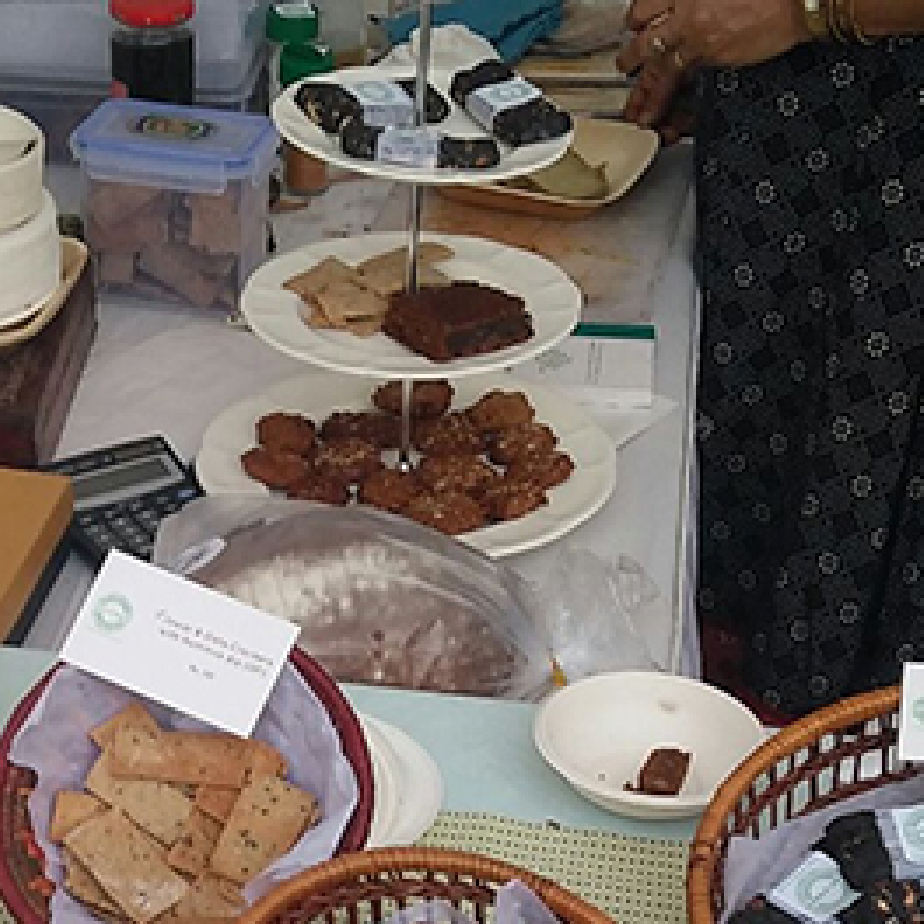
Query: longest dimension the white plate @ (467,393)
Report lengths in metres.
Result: 0.28 m.
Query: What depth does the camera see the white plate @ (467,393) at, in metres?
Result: 1.94 m.
